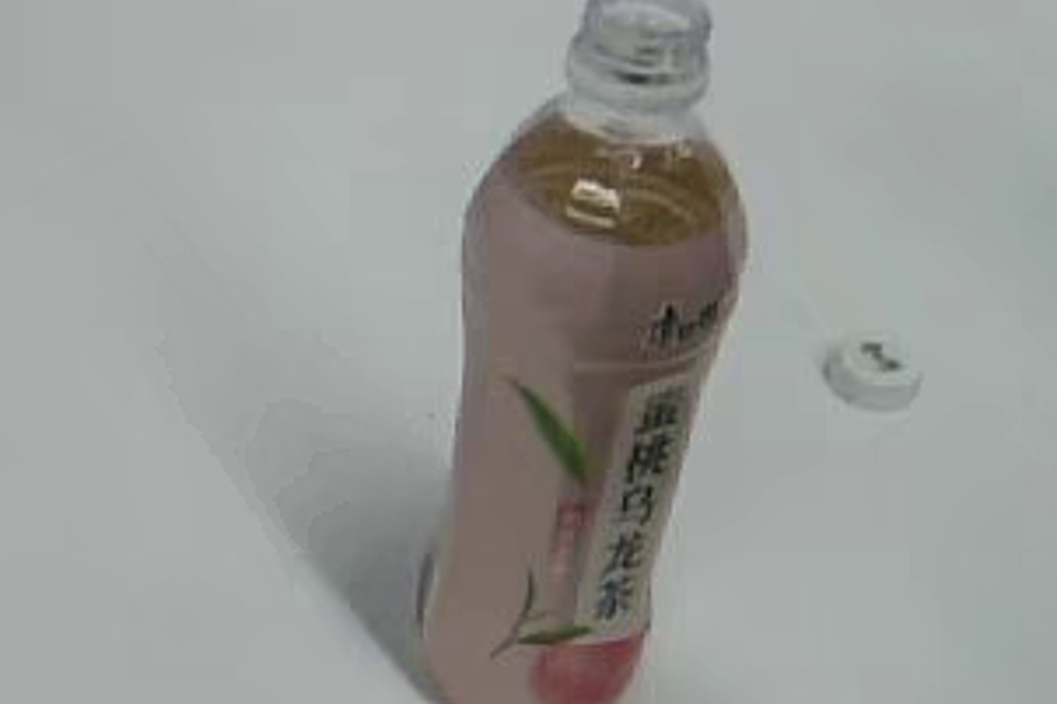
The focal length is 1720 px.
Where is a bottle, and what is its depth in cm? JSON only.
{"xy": [603, 253], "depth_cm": 35.4}
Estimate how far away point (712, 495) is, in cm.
53.3
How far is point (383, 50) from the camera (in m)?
0.718
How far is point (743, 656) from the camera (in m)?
0.486
